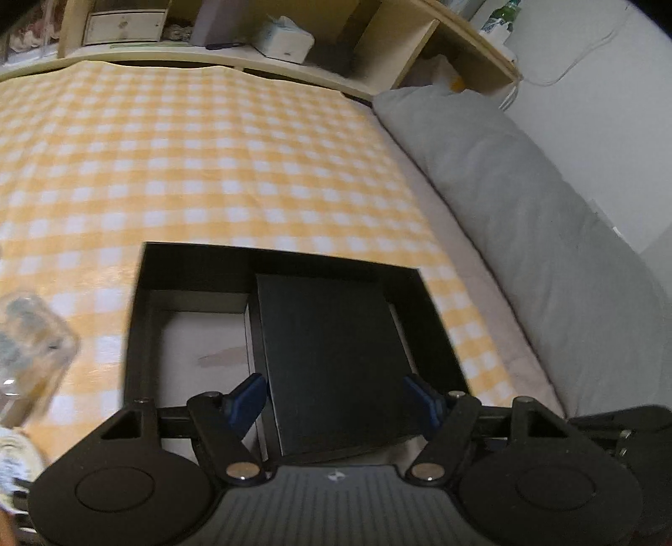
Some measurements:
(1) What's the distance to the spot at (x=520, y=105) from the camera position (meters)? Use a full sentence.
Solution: The depth of the spot at (x=520, y=105) is 0.619 m.
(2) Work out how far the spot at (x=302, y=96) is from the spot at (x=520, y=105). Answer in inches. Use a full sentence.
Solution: From the spot at (x=302, y=96) to the spot at (x=520, y=105) it is 24.4 in.
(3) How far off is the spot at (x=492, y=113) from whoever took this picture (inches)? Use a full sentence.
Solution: In camera coordinates, the spot at (x=492, y=113) has a depth of 20.9 in.
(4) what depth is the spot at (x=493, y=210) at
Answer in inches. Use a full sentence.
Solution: The spot at (x=493, y=210) appears at a camera distance of 16.3 in.
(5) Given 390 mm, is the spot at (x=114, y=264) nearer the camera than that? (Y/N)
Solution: Y.
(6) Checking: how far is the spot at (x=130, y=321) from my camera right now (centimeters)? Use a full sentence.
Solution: The spot at (x=130, y=321) has a depth from the camera of 12.8 cm.
